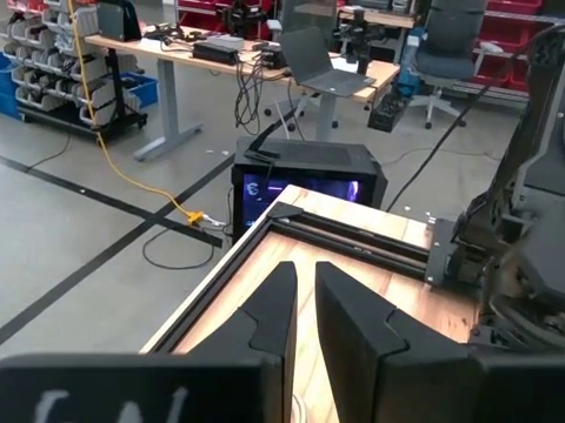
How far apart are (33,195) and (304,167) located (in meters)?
1.857

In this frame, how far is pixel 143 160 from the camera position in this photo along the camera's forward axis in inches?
108.96

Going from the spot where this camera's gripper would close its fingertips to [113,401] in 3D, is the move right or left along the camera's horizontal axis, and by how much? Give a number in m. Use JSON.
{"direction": "left", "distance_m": 0.023}

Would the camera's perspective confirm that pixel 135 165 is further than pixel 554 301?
Yes

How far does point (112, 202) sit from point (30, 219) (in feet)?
1.461

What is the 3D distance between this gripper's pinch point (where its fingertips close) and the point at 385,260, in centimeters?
62.4

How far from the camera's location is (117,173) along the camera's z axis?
2.584 m

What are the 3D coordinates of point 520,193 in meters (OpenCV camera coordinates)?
(0.198, -0.015, 0.321)

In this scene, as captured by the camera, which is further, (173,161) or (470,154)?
(470,154)

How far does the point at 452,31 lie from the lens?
3317 millimetres

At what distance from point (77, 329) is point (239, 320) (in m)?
1.752

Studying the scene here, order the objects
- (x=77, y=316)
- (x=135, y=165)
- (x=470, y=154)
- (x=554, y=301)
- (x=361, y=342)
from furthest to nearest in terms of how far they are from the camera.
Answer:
(x=470, y=154) > (x=135, y=165) > (x=77, y=316) > (x=554, y=301) > (x=361, y=342)

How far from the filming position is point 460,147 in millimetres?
3429

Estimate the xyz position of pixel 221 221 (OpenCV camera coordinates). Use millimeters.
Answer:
(-360, 59, 2243)

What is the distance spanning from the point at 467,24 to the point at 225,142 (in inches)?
89.93

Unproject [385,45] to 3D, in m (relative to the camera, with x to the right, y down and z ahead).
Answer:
(0.988, -1.605, 3.693)

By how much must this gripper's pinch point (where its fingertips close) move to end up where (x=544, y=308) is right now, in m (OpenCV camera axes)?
(0.175, 0.047, 0.157)

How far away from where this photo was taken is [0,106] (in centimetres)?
320.0

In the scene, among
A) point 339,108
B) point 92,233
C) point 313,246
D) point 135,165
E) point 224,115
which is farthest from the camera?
point 339,108

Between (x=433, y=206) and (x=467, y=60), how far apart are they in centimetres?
164.3

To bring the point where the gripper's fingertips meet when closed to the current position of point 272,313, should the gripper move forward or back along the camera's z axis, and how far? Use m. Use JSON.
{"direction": "back", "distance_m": 0.036}

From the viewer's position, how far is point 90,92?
8.640ft

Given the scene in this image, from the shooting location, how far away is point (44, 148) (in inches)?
109.94

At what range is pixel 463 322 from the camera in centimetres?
61.3

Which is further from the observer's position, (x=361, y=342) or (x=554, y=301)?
(x=554, y=301)

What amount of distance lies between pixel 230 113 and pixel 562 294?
368.4 cm

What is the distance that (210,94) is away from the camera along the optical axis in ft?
13.404
